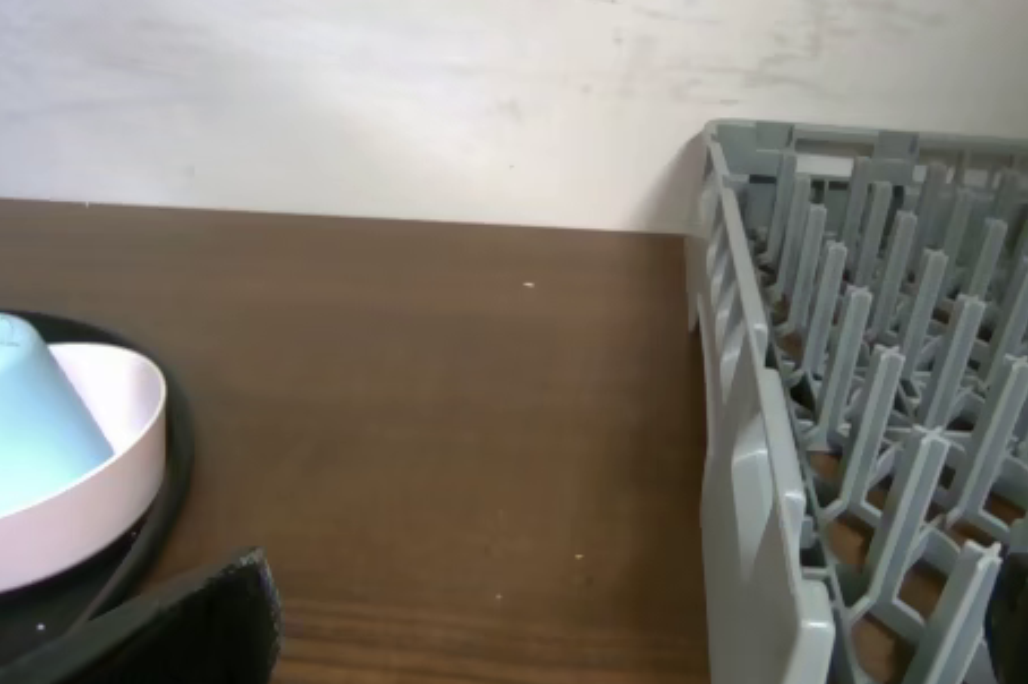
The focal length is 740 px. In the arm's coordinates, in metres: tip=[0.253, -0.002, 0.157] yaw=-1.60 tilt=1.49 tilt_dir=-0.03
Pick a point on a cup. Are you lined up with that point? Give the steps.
Cup: pixel (3, 433)
Where the gripper would land if lowered straight down: below the image
Error right in the image ≈ -0.222 m
Error up in the image ≈ 0.142 m
Image right, in the arm's axes = (cos(yaw), sin(yaw)) = (cos(-1.60), sin(-1.60)) = (-0.029, -1.000)
Image up, in the arm's axes = (-sin(yaw), cos(yaw)) = (1.000, -0.029)
Move = error right · image right + error up · image up = -0.222 · (-0.029, -1.000) + 0.142 · (1.000, -0.029) = (0.148, 0.218) m
Target = tip + move = (0.253, -0.002) + (0.148, 0.218) = (0.401, 0.216) m
Length of the move = √(0.148² + 0.218²) = 0.263 m
Lined up (within 0.02 m)? 0.263 ≥ 0.02, so no
